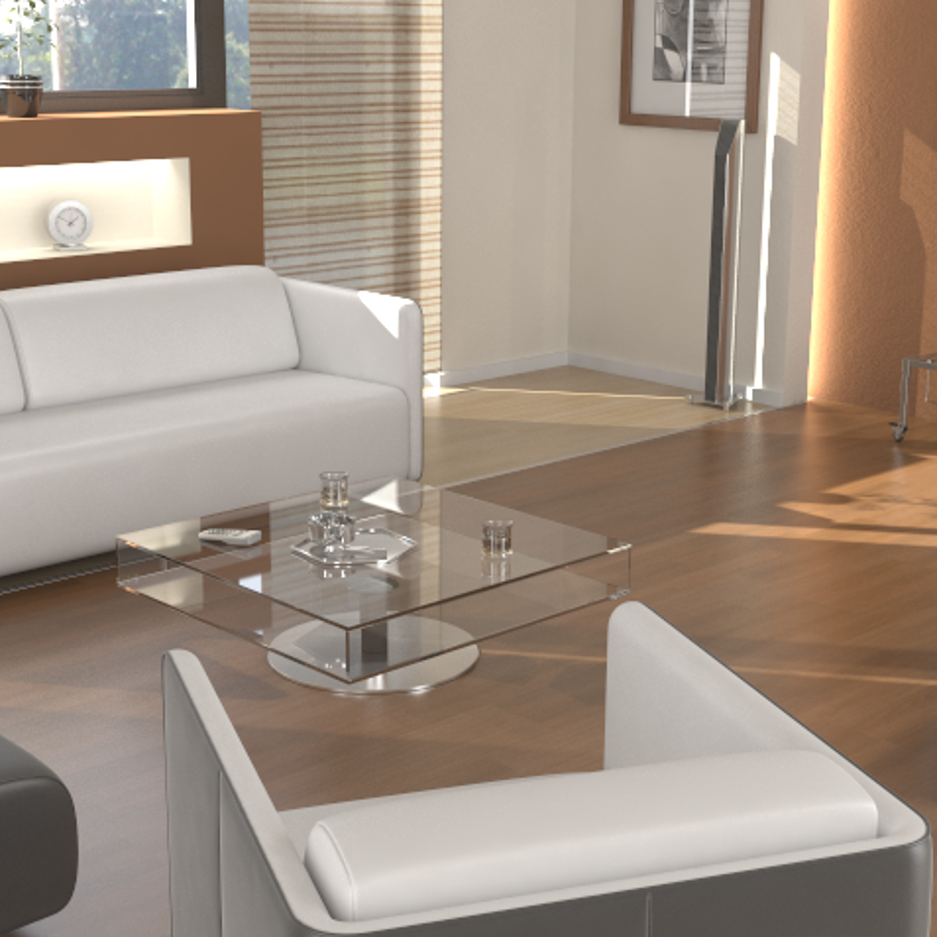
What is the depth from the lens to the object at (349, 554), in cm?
421.9
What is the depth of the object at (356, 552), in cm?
415.0
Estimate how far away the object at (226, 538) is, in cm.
426.5
